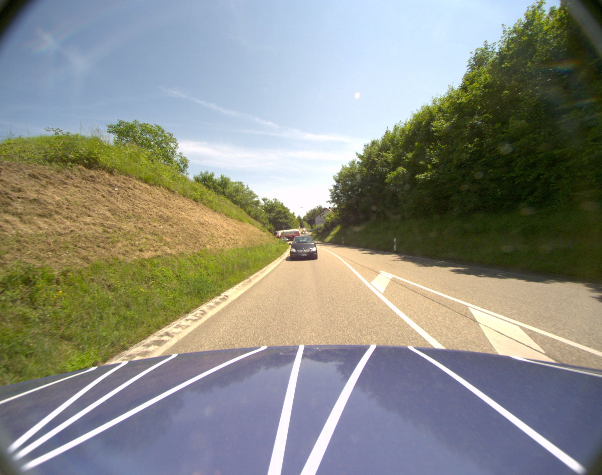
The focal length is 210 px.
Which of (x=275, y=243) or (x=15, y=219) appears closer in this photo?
(x=15, y=219)

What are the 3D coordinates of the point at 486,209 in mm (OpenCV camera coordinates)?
(11375, -1886, 13048)

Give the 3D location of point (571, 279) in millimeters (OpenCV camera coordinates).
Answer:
(8527, 1242, 6694)

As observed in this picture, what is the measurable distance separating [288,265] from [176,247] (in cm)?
634

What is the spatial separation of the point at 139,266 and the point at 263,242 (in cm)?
1643

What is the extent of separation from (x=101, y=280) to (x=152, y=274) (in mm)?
1055

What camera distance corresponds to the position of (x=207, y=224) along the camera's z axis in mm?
11371

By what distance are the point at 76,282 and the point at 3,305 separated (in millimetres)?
822

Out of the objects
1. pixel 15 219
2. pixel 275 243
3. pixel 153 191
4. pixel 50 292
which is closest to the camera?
pixel 50 292

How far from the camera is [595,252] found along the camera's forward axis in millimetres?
6739

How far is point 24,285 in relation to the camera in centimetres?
283

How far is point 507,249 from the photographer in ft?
31.3

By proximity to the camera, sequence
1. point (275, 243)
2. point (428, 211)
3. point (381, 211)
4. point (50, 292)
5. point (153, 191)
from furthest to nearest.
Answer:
point (381, 211) > point (275, 243) > point (428, 211) > point (153, 191) > point (50, 292)

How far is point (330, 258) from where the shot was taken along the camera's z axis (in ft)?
47.1

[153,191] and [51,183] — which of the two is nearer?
[51,183]

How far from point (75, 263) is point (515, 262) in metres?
13.5

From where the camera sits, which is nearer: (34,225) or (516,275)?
(34,225)

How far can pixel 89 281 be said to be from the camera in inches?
143

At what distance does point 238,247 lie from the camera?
12.6 metres

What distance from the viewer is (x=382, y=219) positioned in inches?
1009

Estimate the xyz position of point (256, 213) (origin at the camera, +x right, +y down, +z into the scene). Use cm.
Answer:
(-997, -577, 4608)

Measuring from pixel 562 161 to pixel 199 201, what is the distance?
18.6m

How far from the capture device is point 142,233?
6029mm
